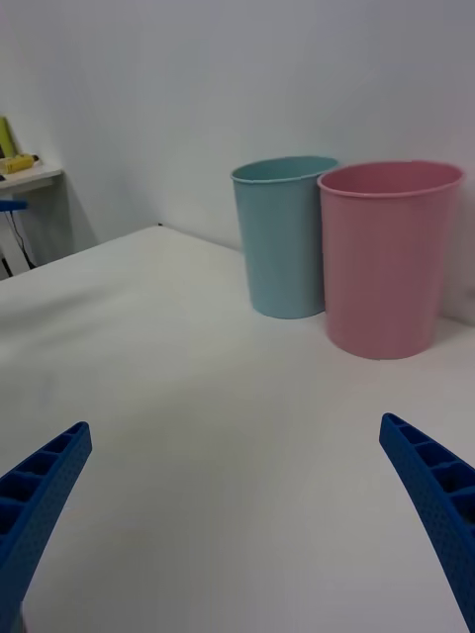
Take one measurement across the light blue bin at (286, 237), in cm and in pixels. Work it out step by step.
Physical size: about 26.7 cm
Edges: (283, 157), (305, 317)
Size in the image = sqrt((305 - 283)^2 + (317 - 157)^2) = 162 px
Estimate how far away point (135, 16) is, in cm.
83.7
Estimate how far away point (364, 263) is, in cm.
45.4
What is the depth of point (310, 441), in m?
0.42
